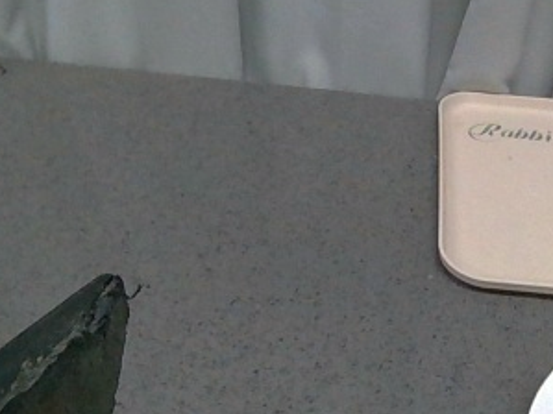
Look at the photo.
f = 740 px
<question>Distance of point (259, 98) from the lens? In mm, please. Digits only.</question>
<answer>721</answer>
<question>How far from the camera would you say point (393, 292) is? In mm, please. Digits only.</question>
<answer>495</answer>
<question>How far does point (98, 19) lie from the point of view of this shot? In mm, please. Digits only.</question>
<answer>741</answer>
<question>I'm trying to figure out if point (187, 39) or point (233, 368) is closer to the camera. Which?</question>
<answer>point (233, 368)</answer>
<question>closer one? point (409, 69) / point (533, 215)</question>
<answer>point (533, 215)</answer>
